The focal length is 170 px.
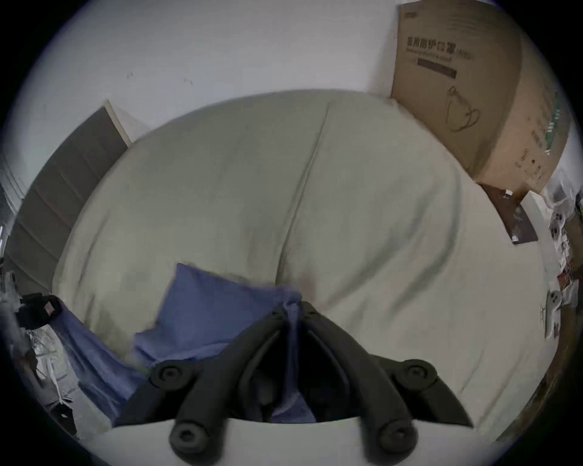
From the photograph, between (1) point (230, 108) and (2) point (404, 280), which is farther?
(1) point (230, 108)

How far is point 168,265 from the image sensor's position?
0.628 ft

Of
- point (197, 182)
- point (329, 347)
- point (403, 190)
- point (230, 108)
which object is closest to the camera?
point (329, 347)

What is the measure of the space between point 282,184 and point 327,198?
0.07 metres

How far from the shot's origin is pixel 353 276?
0.534ft

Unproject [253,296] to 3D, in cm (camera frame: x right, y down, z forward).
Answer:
(-3.7, 6.3, 16.0)

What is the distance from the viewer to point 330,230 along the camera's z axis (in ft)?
0.63

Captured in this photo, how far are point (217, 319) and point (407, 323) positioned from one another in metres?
0.19

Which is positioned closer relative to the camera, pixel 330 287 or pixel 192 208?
pixel 330 287

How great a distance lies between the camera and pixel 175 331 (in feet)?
0.48

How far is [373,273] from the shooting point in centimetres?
16.1

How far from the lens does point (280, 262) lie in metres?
0.18

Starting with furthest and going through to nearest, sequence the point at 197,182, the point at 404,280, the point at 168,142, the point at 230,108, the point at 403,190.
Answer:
the point at 230,108
the point at 168,142
the point at 197,182
the point at 403,190
the point at 404,280

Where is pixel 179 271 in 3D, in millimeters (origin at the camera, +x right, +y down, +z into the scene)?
(-139, 47, 183)

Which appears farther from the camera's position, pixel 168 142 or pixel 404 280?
pixel 168 142

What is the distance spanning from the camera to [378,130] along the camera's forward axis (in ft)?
1.05

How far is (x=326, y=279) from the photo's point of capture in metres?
0.17

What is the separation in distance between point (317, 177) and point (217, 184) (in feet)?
0.52

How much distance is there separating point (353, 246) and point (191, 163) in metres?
0.35

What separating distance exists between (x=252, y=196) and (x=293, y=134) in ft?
0.60

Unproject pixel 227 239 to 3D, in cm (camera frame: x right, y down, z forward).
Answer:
(-7.9, 0.8, 20.3)

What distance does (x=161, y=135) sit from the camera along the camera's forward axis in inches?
20.49

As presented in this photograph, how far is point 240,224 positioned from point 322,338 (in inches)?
6.86
